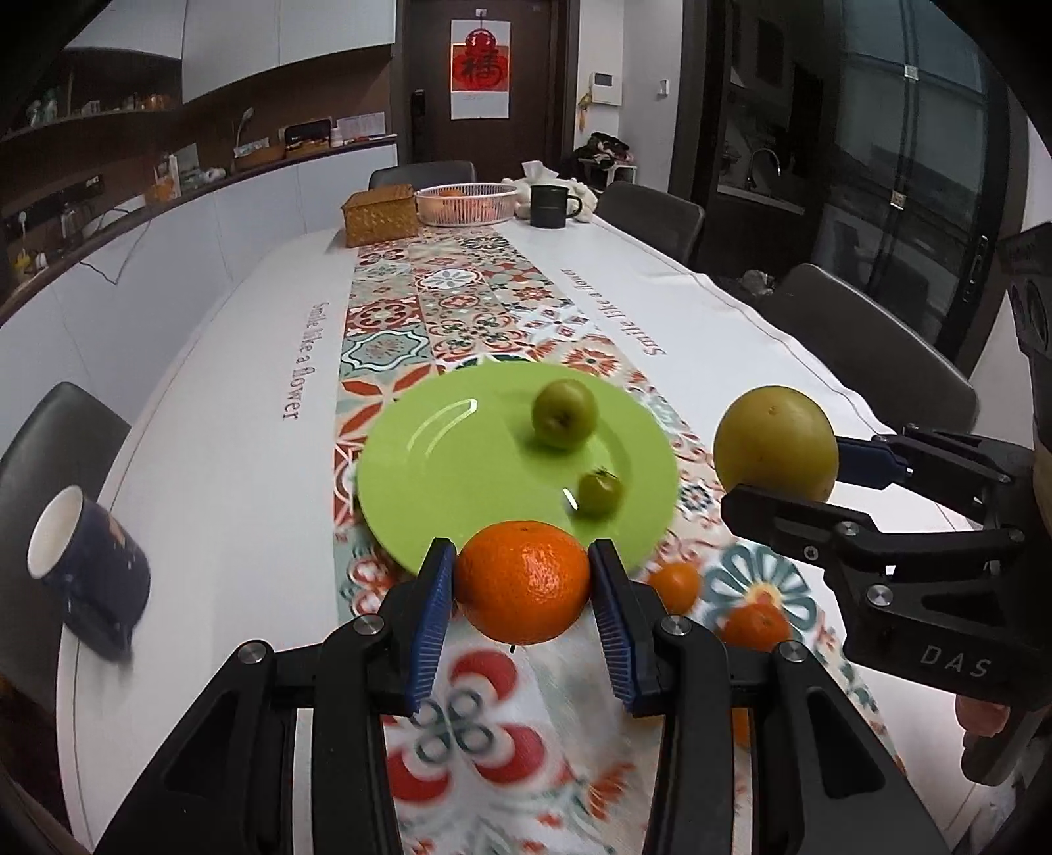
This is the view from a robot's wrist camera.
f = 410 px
**Considering only the green apple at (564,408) and the large orange at (520,577), is the large orange at (520,577) in the background or the foreground?**
The foreground.

**If two balls were rolled at equal speed straight from the camera, one to the large orange at (520,577) and one to the green apple, which object would be hit later, the green apple or the large orange at (520,577)?**
The green apple.

